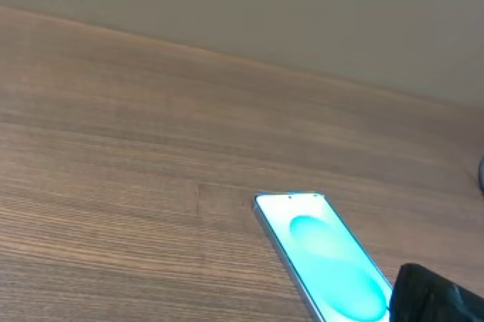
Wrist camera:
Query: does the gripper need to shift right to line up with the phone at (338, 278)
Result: Yes
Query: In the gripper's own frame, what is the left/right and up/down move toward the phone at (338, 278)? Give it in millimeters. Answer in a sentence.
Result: To center the phone at (338, 278) on the tool axis, the gripper moves 115 millimeters right and 163 millimeters down.
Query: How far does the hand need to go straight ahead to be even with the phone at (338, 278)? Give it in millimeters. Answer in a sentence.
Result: Depth-wise, along the approach, the phone at (338, 278) lies in front of the fingers by 168 millimeters.
